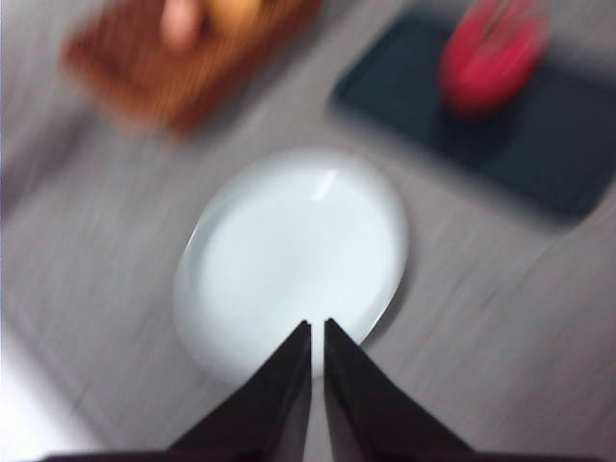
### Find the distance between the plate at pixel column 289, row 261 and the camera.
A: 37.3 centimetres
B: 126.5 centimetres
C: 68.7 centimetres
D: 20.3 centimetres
A

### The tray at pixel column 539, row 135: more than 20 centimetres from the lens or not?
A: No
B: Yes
B

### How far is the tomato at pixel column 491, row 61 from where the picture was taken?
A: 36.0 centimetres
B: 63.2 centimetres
A

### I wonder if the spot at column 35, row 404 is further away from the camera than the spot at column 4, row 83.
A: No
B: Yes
A

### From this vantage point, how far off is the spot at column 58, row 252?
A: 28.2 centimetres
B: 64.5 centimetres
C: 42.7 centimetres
C

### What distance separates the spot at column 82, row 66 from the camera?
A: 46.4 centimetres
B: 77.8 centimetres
A

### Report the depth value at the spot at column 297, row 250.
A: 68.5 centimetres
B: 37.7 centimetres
B

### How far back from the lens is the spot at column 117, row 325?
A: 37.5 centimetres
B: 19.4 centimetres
A

